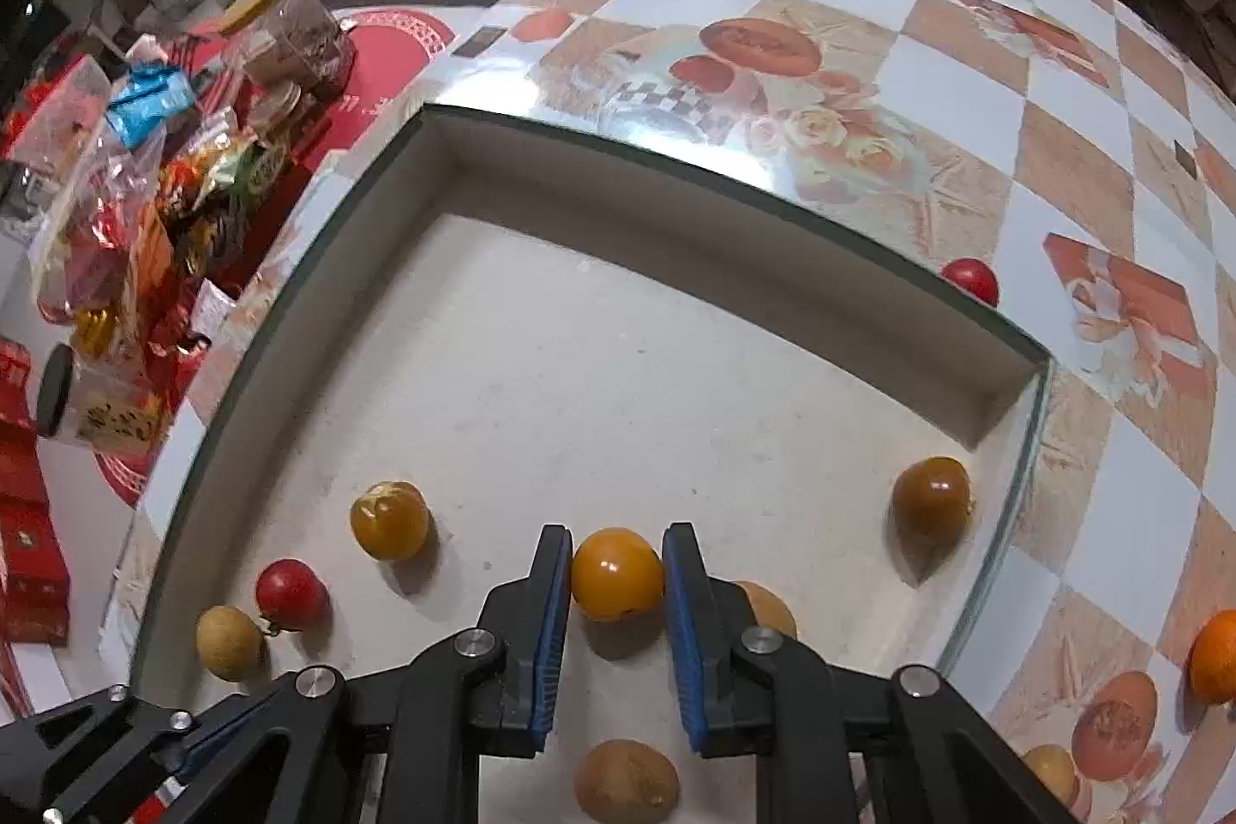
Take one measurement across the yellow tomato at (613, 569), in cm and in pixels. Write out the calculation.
True size ≈ 2.0 cm
Edges: (602, 530), (627, 614)
Apparent size = √((627 − 602)² + (614 − 530)²) = 88 px
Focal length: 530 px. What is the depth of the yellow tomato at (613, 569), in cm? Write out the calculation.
Depth = focal length × true size / apparent size = 530 × 2.0 / 88 = 12.0 cm
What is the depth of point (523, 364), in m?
0.155
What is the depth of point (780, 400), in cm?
14.0
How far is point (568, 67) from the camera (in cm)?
18.9
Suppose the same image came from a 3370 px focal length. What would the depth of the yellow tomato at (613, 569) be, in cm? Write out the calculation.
Depth = focal length × true size / apparent size = 3370 × 2.0 / 88 = 76.6 cm
